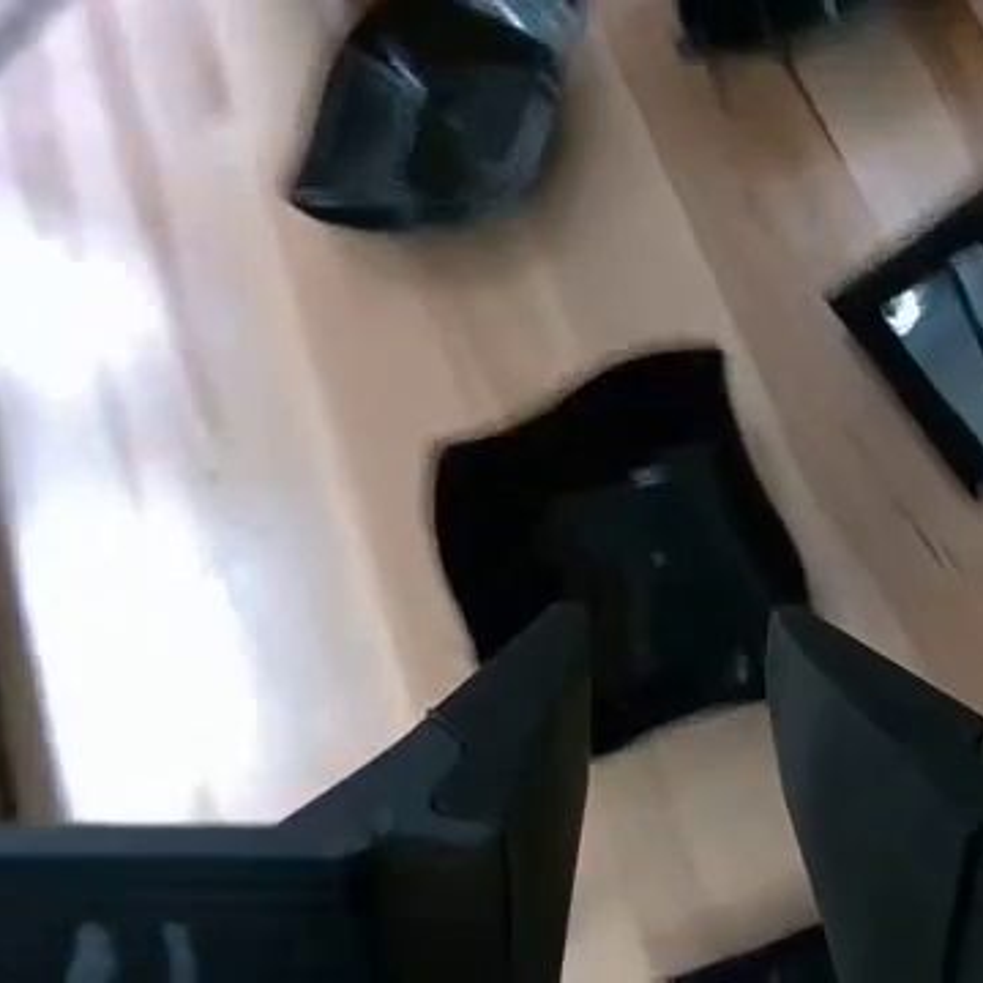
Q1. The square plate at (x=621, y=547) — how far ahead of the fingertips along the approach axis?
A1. 12.3 cm

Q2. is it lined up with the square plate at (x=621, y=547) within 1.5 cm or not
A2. no

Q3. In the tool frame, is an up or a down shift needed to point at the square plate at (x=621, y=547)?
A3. down

